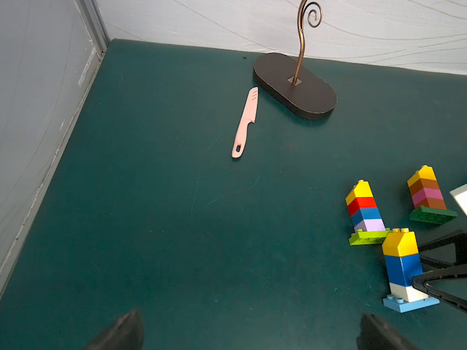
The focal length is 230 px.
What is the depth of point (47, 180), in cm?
42.1
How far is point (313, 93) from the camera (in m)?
0.511
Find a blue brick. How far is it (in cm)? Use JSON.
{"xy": [403, 267], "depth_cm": 31.4}
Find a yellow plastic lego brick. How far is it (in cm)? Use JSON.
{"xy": [399, 245], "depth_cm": 31.9}
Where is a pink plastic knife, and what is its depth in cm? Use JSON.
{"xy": [251, 102], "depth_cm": 49.6}
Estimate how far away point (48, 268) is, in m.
0.312
